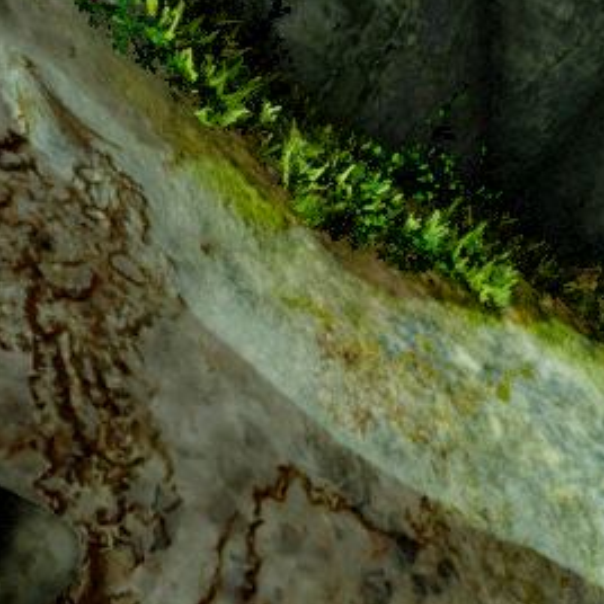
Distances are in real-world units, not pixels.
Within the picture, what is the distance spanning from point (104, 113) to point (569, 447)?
4430mm

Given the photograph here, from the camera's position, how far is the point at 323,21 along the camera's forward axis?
7081 millimetres

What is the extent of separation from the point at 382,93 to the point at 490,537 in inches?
177

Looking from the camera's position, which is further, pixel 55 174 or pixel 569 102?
pixel 569 102

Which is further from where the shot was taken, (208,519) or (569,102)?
(569,102)

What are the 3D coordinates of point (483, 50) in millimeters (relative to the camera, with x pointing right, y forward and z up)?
(2093, 8101, 2845)

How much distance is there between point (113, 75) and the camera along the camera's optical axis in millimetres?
5136

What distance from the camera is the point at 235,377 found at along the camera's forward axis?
436 centimetres

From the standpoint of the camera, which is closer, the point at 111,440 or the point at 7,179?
the point at 111,440

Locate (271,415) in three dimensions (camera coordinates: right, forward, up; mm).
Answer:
(-157, 4355, -687)

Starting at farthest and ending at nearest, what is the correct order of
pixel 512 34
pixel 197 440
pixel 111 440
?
pixel 512 34
pixel 197 440
pixel 111 440

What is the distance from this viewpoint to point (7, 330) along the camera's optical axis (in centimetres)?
368

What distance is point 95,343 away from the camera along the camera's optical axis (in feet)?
12.8

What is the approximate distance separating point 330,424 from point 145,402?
1238 millimetres

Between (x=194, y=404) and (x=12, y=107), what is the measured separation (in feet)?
6.33

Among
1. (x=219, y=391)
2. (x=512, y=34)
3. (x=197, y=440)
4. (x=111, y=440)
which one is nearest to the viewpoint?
(x=111, y=440)

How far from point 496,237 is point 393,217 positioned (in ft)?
6.05

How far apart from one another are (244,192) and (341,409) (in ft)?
5.94

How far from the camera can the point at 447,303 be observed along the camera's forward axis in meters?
6.48

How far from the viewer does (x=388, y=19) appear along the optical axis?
7124 mm

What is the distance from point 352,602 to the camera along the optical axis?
3.92m

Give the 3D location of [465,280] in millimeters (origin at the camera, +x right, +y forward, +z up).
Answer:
(1552, 6614, 193)

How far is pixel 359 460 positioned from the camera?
457 centimetres
